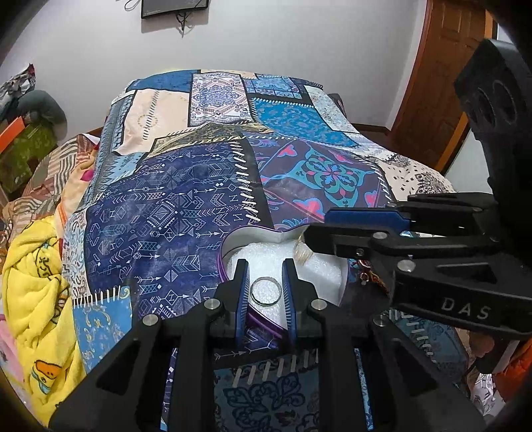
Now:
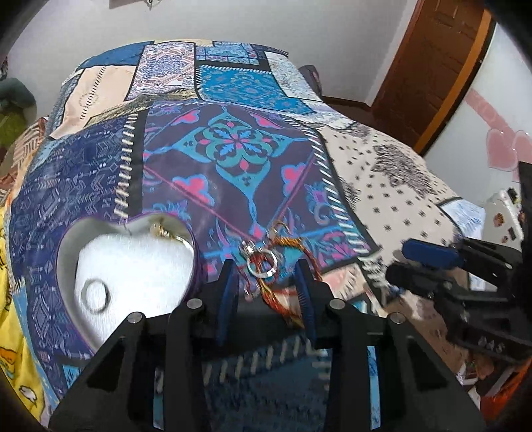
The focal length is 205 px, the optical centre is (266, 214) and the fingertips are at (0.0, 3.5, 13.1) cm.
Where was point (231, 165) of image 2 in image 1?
[334, 192]
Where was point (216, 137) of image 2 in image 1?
[317, 170]
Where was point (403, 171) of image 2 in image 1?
[438, 193]
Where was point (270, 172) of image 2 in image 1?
[358, 197]
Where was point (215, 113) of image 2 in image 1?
[306, 149]
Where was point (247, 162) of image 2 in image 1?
[344, 190]
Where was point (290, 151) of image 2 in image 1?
[366, 181]
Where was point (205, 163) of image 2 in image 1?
[316, 189]
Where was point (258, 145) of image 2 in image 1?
[346, 177]
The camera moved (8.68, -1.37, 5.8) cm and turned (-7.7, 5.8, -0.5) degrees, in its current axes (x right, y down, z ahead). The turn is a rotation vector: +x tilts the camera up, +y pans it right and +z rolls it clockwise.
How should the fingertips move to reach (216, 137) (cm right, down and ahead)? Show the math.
In image 1: (317, 170)
Lens distortion: too large to triangulate
Estimated depth ≈ 18.3 cm
Right of the camera ≈ -4.9 cm
Down from the camera ≈ -7.4 cm
From the fingertips = (right, down, depth) - fingertips = (-4.9, -7.4, 18.3) - (0.0, 3.5, 13.1) = (-4.9, -10.9, 5.2) cm
If I closed now, would that point be between the fingertips? no
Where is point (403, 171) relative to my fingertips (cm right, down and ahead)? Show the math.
In image 1: (438, 193)
Lens distortion: too large to triangulate
Estimated depth ≈ 20.5 cm
Right of the camera ≈ 16.6 cm
Down from the camera ≈ -5.2 cm
From the fingertips = (right, down, depth) - fingertips = (16.6, -5.2, 20.5) - (0.0, 3.5, 13.1) = (16.6, -8.7, 7.4) cm
If I closed now, would that point be between the fingertips? no
